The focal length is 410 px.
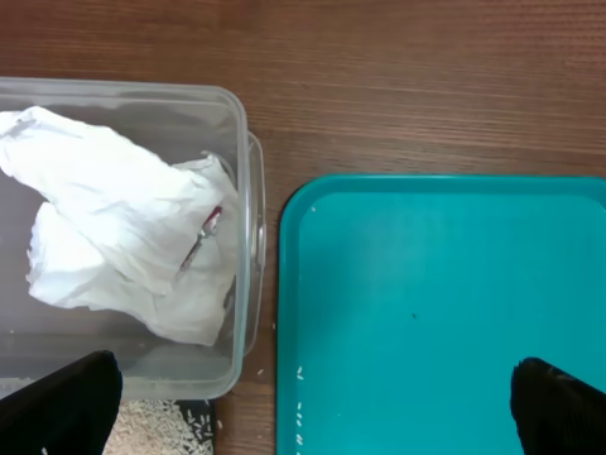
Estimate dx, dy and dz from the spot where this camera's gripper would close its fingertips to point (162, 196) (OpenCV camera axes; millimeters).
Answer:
(-105, -57, 208)

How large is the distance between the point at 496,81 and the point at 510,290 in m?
0.181

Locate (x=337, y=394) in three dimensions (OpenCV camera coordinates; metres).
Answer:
(0.029, 0.139, 0.340)

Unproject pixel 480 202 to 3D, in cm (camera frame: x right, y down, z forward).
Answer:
(15.1, -2.1, 34.3)

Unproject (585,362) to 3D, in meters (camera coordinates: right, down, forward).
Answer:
(0.242, 0.115, 0.339)

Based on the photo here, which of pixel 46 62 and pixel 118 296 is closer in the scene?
pixel 118 296

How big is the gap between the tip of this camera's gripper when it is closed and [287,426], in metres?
0.275

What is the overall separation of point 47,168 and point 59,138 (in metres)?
0.024

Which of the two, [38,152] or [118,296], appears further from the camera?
[118,296]

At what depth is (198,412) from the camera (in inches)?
13.32

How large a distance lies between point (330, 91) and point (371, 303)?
0.601 ft

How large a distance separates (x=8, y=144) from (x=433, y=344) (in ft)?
1.155

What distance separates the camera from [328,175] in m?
0.330

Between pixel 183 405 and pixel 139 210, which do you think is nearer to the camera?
pixel 139 210

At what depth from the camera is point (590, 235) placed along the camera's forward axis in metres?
0.342

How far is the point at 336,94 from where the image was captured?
13.76 inches

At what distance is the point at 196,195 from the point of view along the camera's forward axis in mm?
307

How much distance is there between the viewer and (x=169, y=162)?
333 mm

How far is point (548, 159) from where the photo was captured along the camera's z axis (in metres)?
0.348

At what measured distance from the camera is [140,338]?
0.342 metres

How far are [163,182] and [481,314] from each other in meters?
0.276

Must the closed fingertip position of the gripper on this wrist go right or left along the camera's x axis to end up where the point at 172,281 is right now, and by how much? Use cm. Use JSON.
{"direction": "left", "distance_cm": 9.6}

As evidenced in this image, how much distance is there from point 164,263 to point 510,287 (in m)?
0.280

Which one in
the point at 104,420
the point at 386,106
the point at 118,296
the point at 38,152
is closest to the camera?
the point at 104,420

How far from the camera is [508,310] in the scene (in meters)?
0.340

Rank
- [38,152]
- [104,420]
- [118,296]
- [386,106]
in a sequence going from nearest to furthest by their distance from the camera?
1. [104,420]
2. [38,152]
3. [118,296]
4. [386,106]

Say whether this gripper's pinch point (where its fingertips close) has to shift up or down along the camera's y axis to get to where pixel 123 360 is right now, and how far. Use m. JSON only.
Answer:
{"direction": "down", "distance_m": 0.069}
